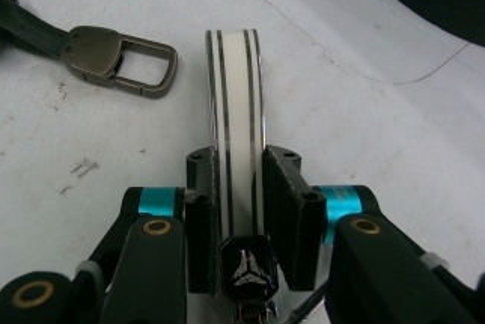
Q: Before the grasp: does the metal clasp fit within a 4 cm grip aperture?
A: Yes.
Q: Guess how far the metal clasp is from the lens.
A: ~11.9 cm.
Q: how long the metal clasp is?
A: ~4.2 cm.
